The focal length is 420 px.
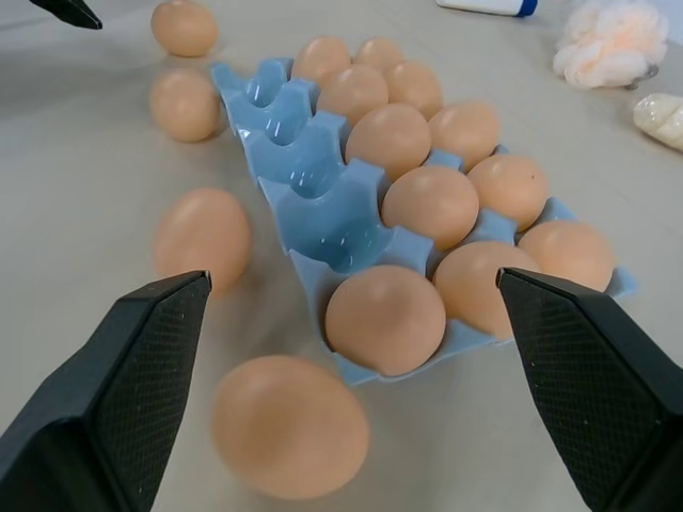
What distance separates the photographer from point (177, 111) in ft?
0.794

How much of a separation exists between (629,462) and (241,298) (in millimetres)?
156

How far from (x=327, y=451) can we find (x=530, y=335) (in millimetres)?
64

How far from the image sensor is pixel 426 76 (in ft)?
0.901

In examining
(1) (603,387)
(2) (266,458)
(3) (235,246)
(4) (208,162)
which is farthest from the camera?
(4) (208,162)

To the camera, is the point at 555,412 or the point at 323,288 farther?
the point at 323,288

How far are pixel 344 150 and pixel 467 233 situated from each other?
0.087 m

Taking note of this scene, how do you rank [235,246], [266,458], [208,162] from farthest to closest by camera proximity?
[208,162] → [235,246] → [266,458]

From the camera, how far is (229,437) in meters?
0.116

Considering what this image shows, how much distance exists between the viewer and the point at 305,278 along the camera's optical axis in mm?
160

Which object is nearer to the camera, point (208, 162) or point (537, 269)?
point (537, 269)

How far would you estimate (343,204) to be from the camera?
201 millimetres

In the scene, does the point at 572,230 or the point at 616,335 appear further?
the point at 572,230

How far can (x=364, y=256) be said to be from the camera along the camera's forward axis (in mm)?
195

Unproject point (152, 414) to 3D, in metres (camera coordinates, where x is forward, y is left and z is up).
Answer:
(0.069, 0.030, -0.027)

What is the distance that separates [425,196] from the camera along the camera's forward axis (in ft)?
0.602

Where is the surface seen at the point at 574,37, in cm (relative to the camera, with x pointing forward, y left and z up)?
(41.5, -23.6, 21.3)

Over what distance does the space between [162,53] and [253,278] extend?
0.266m

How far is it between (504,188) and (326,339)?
113mm

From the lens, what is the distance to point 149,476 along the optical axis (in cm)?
6.8

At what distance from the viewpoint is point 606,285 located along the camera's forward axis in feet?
0.594

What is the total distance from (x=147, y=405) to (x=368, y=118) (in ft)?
0.626

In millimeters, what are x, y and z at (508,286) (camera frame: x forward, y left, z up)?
(100, -41, -8)
